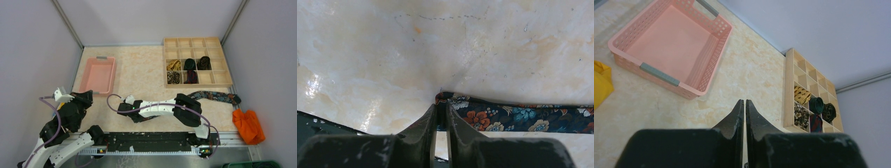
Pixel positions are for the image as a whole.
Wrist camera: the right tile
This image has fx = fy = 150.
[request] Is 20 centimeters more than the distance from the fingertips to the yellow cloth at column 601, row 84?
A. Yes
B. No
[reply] B
